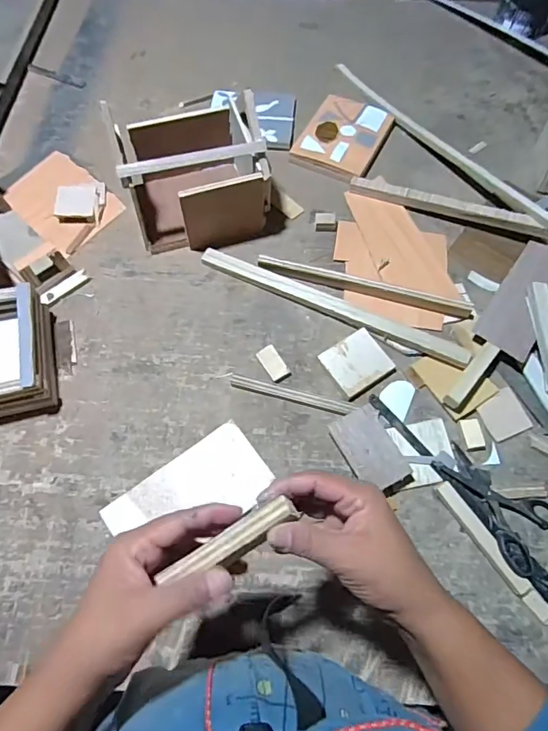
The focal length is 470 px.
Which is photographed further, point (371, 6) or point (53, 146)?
point (371, 6)

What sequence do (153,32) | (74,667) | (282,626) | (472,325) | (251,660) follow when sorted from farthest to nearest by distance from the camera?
(153,32)
(472,325)
(282,626)
(251,660)
(74,667)

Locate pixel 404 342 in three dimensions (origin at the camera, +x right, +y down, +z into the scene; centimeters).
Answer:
(17.1, -3.0, 61.1)

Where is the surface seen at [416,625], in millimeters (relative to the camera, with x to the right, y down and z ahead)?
(93, 169, 305)

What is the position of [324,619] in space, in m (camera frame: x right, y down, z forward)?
(0.052, 0.263, 0.486)

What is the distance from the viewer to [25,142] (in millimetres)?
773

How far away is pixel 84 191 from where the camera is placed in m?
0.695

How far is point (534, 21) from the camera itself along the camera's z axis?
34.12 inches

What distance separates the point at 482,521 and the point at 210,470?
0.306 meters

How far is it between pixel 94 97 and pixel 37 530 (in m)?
0.726

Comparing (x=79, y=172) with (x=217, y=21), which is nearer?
(x=79, y=172)

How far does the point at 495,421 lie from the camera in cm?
58.3

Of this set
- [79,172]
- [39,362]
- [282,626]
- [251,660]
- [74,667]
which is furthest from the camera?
[79,172]

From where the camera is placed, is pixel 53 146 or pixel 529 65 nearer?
pixel 53 146

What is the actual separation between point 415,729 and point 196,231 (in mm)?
575

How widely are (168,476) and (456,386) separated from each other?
0.354 m

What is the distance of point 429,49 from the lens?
0.903m

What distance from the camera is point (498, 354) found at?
1.943 ft

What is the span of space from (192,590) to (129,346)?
1.305 ft

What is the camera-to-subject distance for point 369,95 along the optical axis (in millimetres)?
814

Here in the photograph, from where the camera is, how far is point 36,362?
1.783 feet

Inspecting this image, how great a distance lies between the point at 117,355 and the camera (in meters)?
0.611

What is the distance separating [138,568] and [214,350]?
0.346 meters
